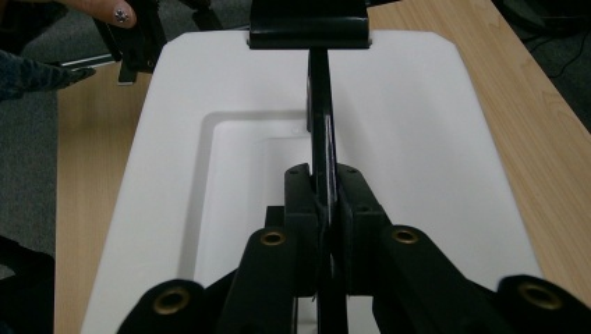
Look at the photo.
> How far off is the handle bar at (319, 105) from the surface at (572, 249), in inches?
Estimated: 13.7 in.
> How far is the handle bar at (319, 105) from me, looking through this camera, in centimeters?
The handle bar at (319, 105) sits about 10.5 cm away.
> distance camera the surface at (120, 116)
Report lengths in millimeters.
The surface at (120, 116) sits about 363 mm away.
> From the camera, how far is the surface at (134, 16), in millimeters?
Its depth is about 223 mm.
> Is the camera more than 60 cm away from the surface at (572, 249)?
no
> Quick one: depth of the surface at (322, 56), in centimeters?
12.3 cm from the camera.
